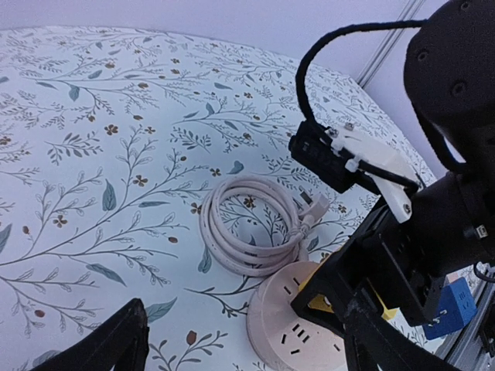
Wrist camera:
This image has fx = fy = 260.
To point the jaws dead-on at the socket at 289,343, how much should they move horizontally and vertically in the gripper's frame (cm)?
3.2 cm right; 9.3 cm down
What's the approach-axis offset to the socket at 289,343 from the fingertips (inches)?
~1.6 in
